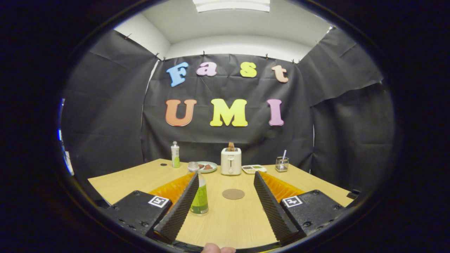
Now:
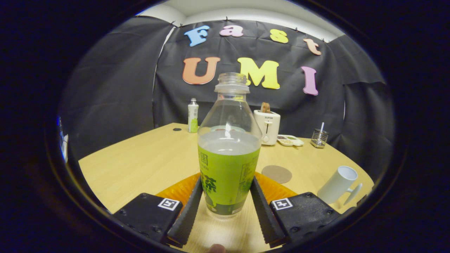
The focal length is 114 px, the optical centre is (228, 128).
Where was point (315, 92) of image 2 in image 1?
[281, 123]
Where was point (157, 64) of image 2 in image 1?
[144, 103]
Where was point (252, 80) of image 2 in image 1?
[223, 121]
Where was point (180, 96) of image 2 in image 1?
[164, 136]
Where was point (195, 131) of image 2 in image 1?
[178, 166]
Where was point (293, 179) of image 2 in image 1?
[244, 197]
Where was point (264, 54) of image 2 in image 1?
[233, 93]
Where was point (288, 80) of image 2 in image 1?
[255, 116]
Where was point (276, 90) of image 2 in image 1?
[245, 127]
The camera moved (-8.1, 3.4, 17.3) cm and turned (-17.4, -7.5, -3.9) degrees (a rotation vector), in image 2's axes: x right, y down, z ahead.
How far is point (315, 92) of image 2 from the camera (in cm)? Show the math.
Match in image 1: (281, 123)
Lens distortion: too large to triangulate
Depth ≈ 67.1 cm
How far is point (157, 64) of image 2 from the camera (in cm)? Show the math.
Match in image 1: (144, 103)
Lens distortion: too large to triangulate
Depth ≈ 66.2 cm
